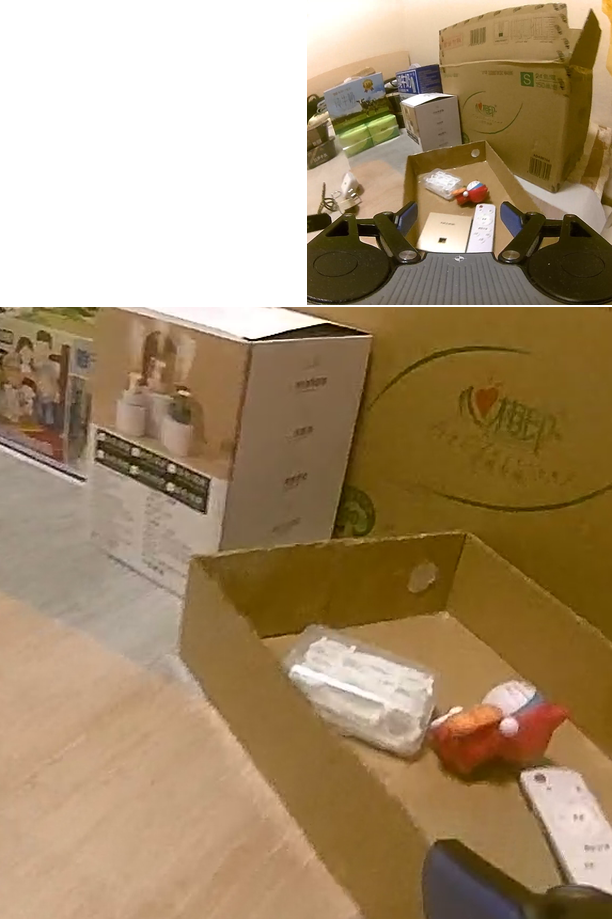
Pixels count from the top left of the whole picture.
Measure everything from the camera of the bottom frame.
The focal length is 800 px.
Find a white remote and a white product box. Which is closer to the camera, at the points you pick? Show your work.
White remote: pixel (590, 840), depth ~ 35.2 cm
White product box: pixel (227, 429), depth ~ 44.7 cm
Compare the depths: 35.2 < 44.7
Closer: white remote
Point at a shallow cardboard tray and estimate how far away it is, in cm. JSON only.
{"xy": [272, 676], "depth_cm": 36.3}
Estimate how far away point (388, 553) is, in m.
0.496
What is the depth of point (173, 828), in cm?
35.6
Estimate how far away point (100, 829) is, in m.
0.348
